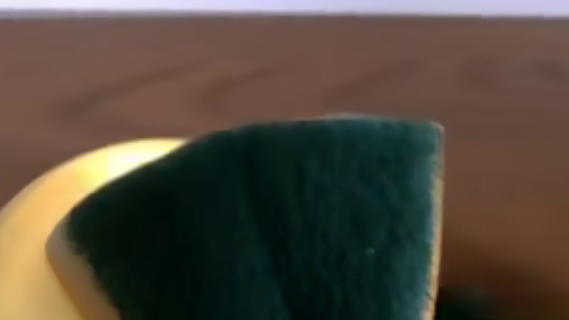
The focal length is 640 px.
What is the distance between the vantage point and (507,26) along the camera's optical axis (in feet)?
2.119

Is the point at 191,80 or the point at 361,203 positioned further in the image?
the point at 191,80

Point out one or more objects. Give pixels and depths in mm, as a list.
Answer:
- dark green sponge [277,280]: 77 mm

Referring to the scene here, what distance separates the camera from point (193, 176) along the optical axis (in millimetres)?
84

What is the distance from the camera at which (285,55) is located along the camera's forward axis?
1.704ft

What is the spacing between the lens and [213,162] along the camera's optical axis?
8.5cm

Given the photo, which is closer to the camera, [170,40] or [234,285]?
[234,285]

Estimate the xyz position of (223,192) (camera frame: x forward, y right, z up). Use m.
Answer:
(0.083, -0.008, -0.004)

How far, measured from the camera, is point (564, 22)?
684mm

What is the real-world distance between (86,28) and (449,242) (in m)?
0.306

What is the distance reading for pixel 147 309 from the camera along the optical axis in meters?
0.077

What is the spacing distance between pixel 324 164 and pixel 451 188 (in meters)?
0.392

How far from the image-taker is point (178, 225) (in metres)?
0.081

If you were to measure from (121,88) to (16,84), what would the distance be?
0.067 m

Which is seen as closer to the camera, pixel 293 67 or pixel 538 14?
pixel 293 67

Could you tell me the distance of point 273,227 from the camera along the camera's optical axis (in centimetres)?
8.0

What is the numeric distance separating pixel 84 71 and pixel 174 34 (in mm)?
85

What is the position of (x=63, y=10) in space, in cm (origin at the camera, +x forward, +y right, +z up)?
(48.8, -16.7, 11.2)
